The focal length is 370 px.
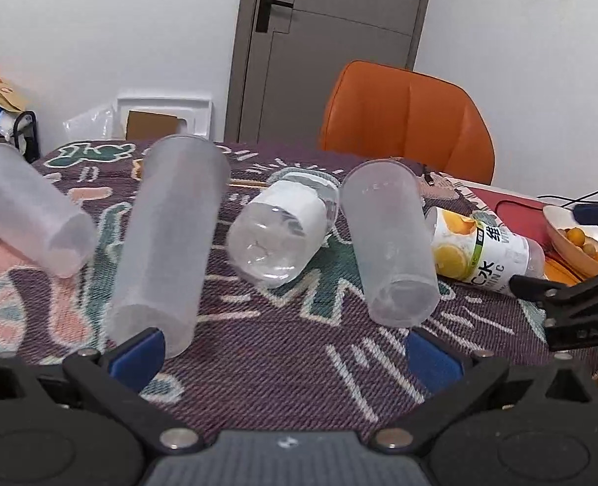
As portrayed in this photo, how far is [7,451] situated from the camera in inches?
1.61

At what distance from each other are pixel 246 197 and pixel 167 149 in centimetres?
12.4

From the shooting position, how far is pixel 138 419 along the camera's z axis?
6.2cm

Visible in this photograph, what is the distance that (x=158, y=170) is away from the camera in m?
0.280

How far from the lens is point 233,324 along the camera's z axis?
24.9cm

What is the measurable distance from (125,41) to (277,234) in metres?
1.601

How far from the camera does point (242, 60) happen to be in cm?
149.4

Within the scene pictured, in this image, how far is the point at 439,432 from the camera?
62mm

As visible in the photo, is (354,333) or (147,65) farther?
(147,65)

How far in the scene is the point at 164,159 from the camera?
28.9 centimetres

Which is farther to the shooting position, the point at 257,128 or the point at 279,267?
the point at 257,128

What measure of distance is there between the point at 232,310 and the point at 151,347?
14.4 cm

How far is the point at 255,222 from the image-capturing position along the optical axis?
10.41 inches

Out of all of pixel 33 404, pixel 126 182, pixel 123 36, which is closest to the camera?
pixel 33 404

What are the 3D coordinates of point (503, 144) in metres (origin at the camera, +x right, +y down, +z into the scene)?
(0.695, -0.332, 1.074)

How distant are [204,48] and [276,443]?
170.9cm

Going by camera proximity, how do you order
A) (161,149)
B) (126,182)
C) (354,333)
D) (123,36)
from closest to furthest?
(354,333) → (161,149) → (126,182) → (123,36)

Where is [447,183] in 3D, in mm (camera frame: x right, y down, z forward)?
(234, -93, 539)

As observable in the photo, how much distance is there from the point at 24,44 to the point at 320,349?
6.310 ft

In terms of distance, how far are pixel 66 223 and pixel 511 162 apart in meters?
1.217

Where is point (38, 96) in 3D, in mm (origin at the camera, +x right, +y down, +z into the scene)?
(-1268, -722, 1357)

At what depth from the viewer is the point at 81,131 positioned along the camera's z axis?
4.399 ft
